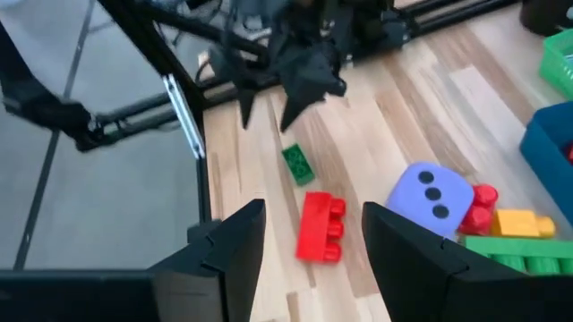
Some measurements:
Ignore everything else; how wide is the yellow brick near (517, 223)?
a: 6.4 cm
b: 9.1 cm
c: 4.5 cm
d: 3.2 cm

d

